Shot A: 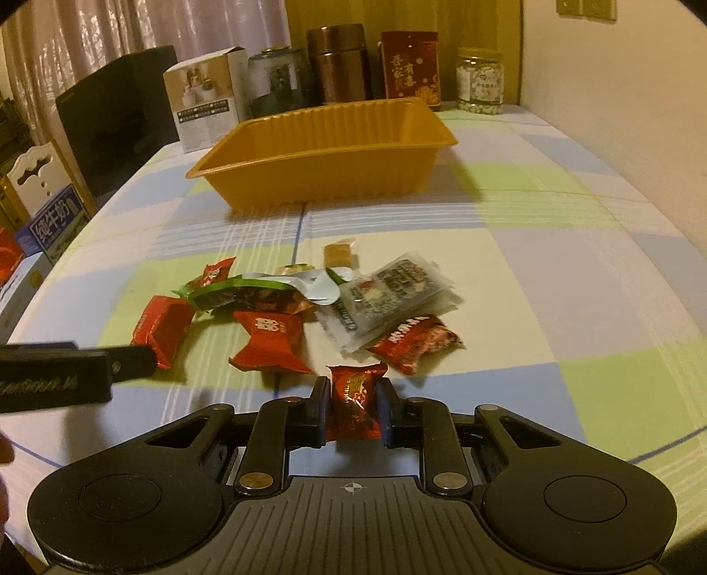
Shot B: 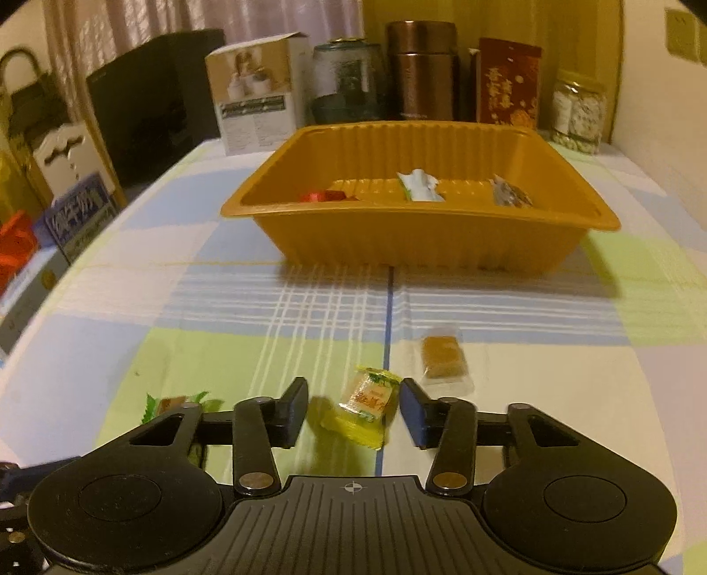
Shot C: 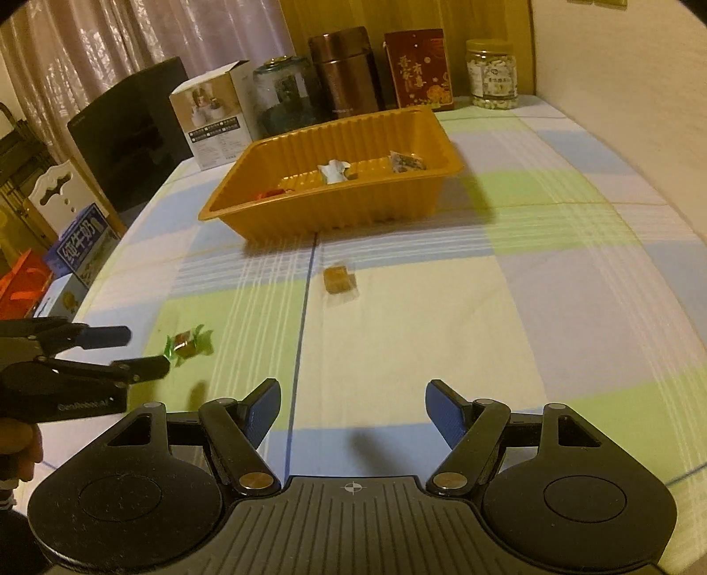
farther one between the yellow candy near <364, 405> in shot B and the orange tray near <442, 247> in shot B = The orange tray
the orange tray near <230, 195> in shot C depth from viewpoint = 36.2 centimeters
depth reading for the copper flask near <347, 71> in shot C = 47.3 centimeters
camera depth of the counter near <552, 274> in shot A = 22.9 centimeters
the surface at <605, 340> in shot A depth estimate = 18.0 centimeters
